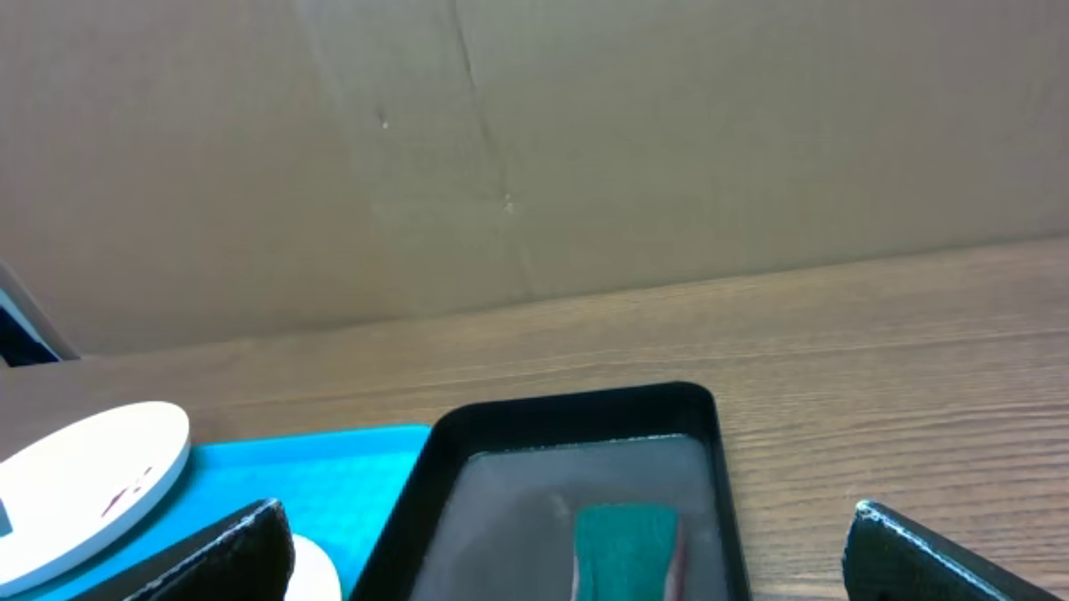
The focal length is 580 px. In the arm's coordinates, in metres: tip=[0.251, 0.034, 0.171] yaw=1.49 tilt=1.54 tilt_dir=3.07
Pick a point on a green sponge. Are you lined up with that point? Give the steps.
Green sponge: pixel (628, 535)
Going straight down, the gripper lands: below the picture
Offset right in the picture ≈ -0.001 m
Offset up in the picture ≈ 0.139 m
Picture right, in the arm's axes = (cos(yaw), sin(yaw)) = (cos(1.49), sin(1.49)) = (0.081, 0.997)
Picture up, in the arm's axes = (-sin(yaw), cos(yaw)) = (-0.997, 0.081)
Move = offset right × picture right + offset up × picture up = -0.001 × (0.081, 0.997) + 0.139 × (-0.997, 0.081) = (-0.139, 0.010) m
Goal = tip + move = (0.251, 0.034) + (-0.139, 0.010) = (0.112, 0.044) m
Distance to move = √((-0.139)² + 0.010²) = 0.139 m
Lined up (within 0.02 m)? 0.139 ≥ 0.02, so no
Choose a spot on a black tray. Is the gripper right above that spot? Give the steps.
Black tray: pixel (531, 457)
Going straight down, the gripper lands: below the picture
Offset right in the picture ≈ -0.064 m
Offset up in the picture ≈ 0.248 m
Picture right, in the arm's axes = (cos(yaw), sin(yaw)) = (cos(1.49), sin(1.49)) = (0.081, 0.997)
Picture up, in the arm's axes = (-sin(yaw), cos(yaw)) = (-0.997, 0.081)
Move = offset right × picture right + offset up × picture up = -0.064 × (0.081, 0.997) + 0.248 × (-0.997, 0.081) = (-0.252, -0.044) m
Goal = tip + move = (0.251, 0.034) + (-0.252, -0.044) = (-0.001, -0.010) m
Distance to move = √((-0.252)² + (-0.044)²) = 0.256 m
Lined up (within 0.02 m)? 0.256 ≥ 0.02, so no
